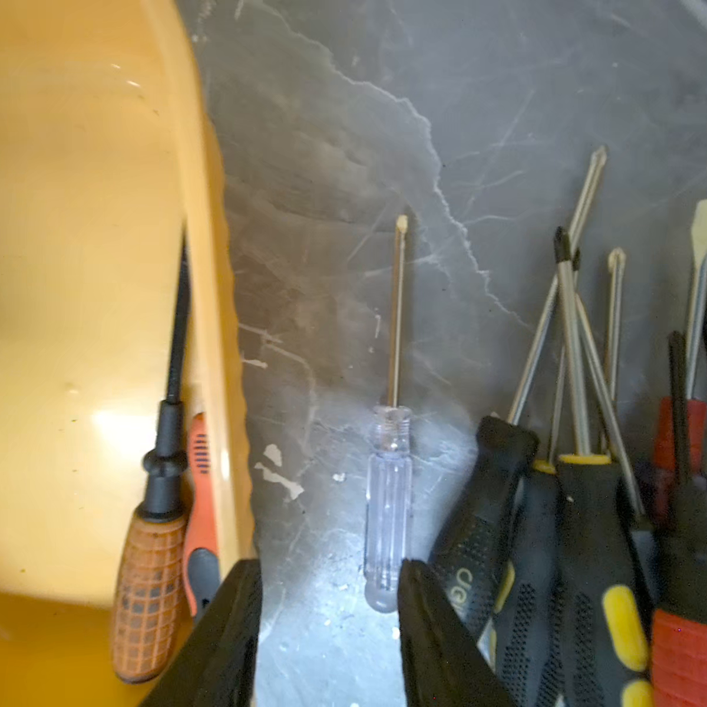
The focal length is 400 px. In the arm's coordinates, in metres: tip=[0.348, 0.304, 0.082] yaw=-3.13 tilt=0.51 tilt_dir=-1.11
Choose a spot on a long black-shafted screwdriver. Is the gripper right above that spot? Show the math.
Long black-shafted screwdriver: pixel (469, 561)
Going straight down, the gripper lands at: (359, 484)
Error right in the image ≈ 0.041 m
Error up in the image ≈ -0.014 m
Image right, in the arm's axes = (cos(yaw), sin(yaw)) = (cos(-3.13), sin(-3.13)) = (-1.000, -0.012)
Image up, in the arm's axes = (-sin(yaw), cos(yaw)) = (0.012, -1.000)
Move = error right · image right + error up · image up = 0.041 · (-1.000, -0.012) + (-0.014) · (0.012, -1.000) = (-0.041, 0.014) m
Target = tip + move = (0.348, 0.304) + (-0.041, 0.014) = (0.307, 0.318) m
Distance to move = √((-0.041)² + 0.014²) = 0.043 m
Lined up (within 0.02 m)? 0.043 ≥ 0.02, so no
